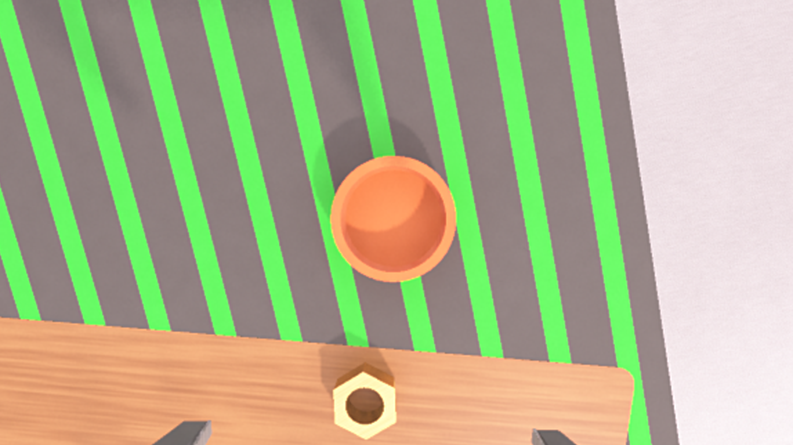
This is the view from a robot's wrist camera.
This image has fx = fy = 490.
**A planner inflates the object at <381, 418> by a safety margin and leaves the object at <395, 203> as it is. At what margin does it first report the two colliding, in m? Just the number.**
0.05

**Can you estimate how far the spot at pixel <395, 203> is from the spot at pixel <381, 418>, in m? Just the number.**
0.11

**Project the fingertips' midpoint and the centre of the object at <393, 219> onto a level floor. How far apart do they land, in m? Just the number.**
0.07

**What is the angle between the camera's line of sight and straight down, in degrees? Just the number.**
2

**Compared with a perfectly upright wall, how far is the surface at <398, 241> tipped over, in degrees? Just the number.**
90

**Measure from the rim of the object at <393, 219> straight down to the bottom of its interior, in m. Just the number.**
0.02

